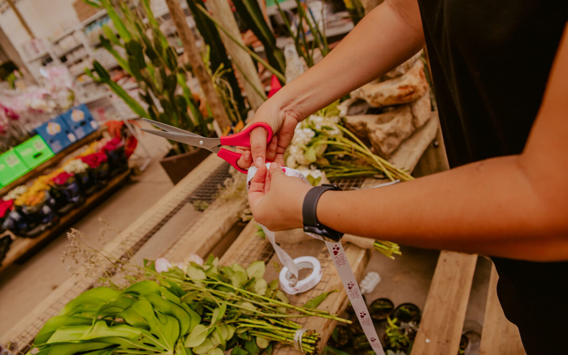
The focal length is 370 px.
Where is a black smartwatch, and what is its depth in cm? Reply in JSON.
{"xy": [312, 213], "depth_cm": 41.9}
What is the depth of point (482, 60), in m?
0.37
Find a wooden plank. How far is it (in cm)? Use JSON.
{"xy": [446, 305], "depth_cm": 82.9}
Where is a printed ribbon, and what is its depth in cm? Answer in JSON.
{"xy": [338, 265], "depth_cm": 52.9}
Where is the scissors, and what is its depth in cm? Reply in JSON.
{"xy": [211, 142], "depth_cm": 62.3}
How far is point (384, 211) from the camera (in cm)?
37.0
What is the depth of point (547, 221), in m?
0.31
